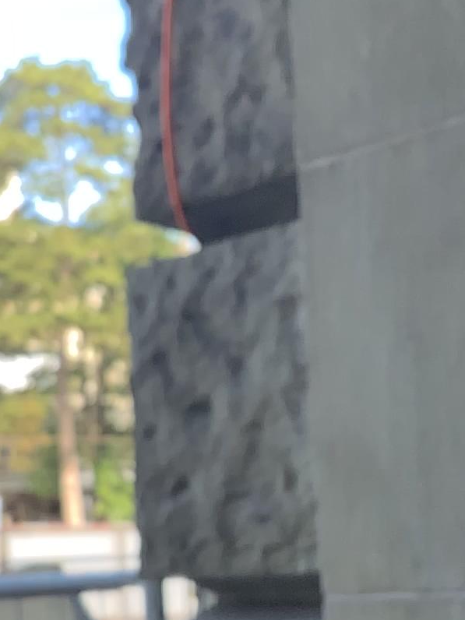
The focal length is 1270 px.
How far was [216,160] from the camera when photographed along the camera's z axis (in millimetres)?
1730

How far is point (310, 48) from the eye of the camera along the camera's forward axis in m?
1.55

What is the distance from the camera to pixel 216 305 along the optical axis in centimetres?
169

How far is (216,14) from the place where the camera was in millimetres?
1760

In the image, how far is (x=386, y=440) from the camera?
139 centimetres

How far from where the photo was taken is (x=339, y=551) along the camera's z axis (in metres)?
1.42

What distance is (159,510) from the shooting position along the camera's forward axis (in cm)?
172

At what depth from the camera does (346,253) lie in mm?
1470
